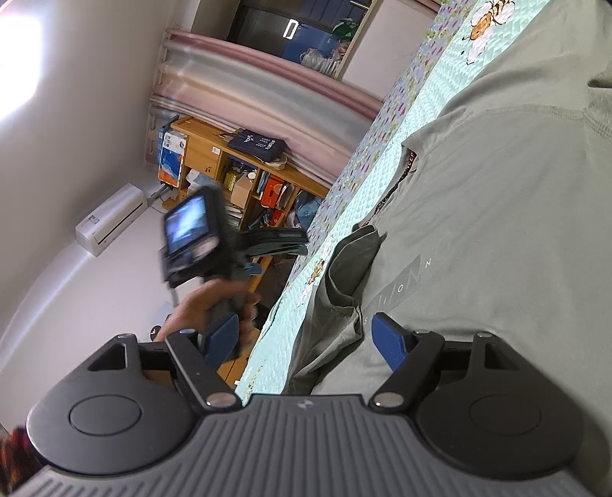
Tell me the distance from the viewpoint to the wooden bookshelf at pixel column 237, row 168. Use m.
2.368
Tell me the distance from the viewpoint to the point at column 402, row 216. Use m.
0.259
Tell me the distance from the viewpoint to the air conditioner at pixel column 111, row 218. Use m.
2.145
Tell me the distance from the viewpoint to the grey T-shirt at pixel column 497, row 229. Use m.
0.117
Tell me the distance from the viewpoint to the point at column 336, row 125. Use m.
2.000
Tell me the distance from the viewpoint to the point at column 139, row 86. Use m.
1.981
